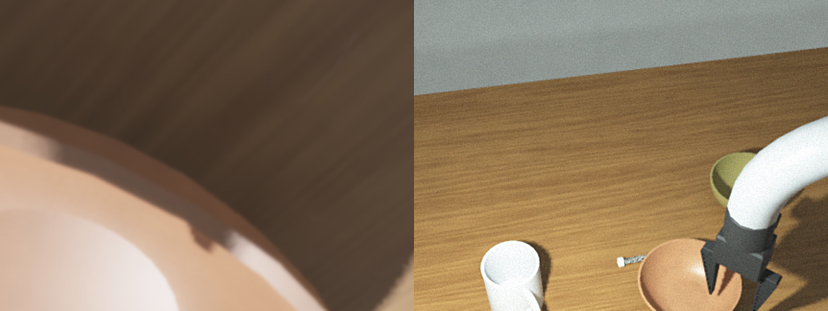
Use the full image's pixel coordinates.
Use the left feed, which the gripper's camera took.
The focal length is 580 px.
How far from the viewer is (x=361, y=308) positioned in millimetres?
143

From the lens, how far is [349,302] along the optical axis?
0.14 meters

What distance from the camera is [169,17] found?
11.5cm

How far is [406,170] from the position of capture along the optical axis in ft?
0.41

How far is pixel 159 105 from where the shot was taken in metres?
0.12

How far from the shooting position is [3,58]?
12.3cm

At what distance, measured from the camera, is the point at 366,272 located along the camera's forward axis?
138 mm

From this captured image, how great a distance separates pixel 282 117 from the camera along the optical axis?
0.12 m

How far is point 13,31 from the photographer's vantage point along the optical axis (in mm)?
120
